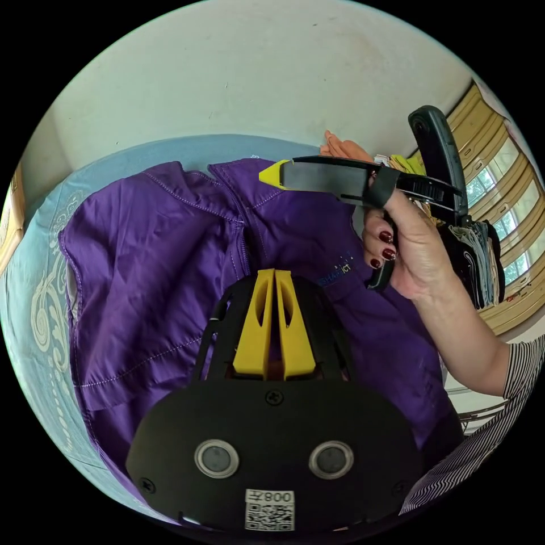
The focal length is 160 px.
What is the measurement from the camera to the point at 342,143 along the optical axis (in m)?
0.40

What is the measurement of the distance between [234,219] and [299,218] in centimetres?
10.3

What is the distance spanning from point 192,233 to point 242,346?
6.08 inches

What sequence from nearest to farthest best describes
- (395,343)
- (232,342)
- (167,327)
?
(232,342) → (167,327) → (395,343)

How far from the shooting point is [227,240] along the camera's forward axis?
181mm

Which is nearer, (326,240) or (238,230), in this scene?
(238,230)

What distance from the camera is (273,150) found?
0.36 metres

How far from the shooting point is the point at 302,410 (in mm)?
42

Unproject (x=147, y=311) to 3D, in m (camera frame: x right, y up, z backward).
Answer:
(-0.129, -0.035, -0.129)

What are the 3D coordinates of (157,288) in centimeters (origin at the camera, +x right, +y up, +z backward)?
(-12.2, -1.1, -13.9)

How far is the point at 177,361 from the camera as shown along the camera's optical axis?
13.1 centimetres

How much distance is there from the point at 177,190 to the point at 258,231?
0.13m

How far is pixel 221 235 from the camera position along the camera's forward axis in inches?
7.27

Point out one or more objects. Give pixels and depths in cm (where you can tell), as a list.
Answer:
- purple vest (159, 255): 14.4 cm
- blue bed cover (34, 272)

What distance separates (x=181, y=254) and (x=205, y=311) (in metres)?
0.07

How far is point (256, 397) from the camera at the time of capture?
46 mm

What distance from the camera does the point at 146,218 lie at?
0.15 metres

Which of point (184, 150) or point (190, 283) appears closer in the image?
point (190, 283)
